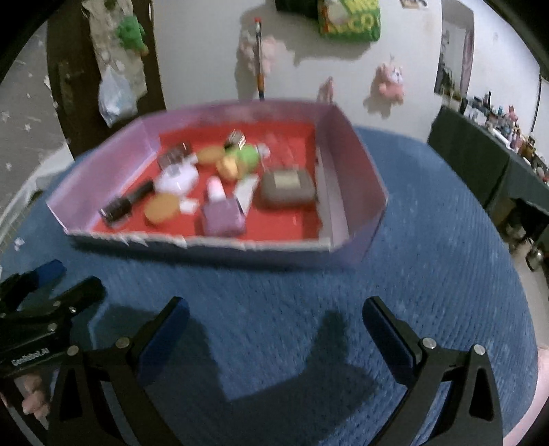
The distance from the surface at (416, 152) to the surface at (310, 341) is 368 millimetres.
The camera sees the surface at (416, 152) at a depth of 297 millimetres.
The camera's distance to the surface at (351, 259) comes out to 135 millimetres.
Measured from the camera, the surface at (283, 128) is 270 millimetres away.
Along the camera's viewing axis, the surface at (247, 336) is 121 millimetres out.
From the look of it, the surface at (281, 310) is 133 millimetres from the camera.
